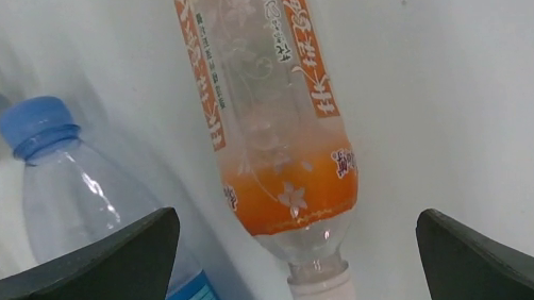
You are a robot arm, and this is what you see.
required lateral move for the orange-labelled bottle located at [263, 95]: left
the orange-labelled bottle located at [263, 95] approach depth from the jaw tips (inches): 2.1
